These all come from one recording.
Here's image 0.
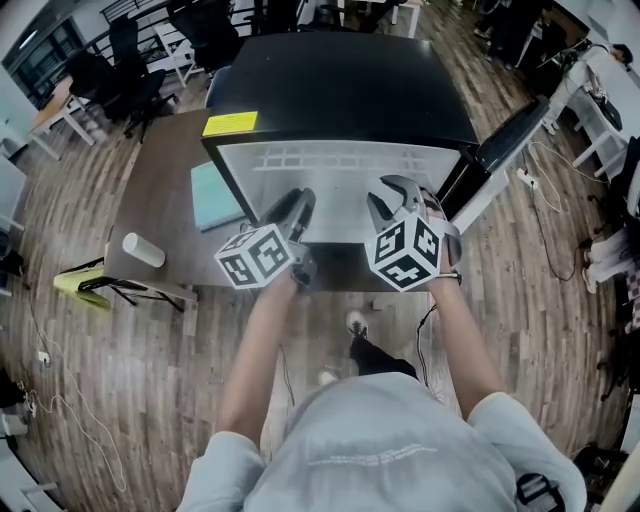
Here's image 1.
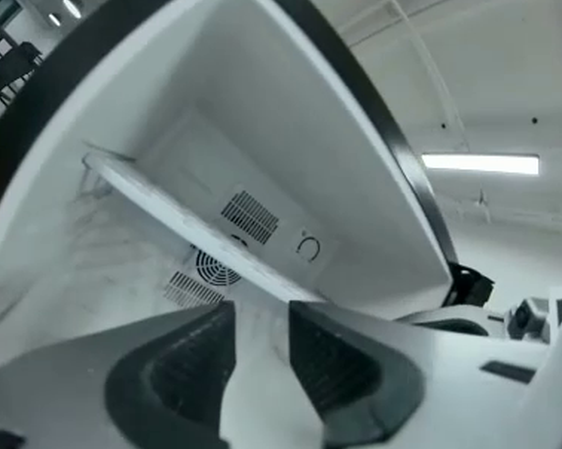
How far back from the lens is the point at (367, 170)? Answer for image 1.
6.2 inches.
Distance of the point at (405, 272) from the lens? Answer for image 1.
11.5 inches.
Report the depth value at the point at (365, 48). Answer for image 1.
76.4 inches.
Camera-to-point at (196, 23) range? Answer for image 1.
3.1 inches.
